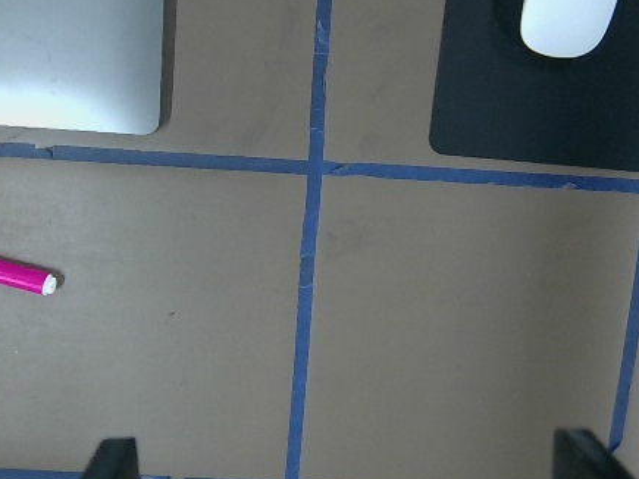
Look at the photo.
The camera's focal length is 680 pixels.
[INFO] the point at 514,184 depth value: 47.7 cm.
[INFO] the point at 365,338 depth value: 49.6 cm.
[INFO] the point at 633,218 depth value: 48.8 cm.
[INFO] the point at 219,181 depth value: 46.4 cm.
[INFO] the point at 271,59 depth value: 44.8 cm.
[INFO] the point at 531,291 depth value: 49.6 cm.
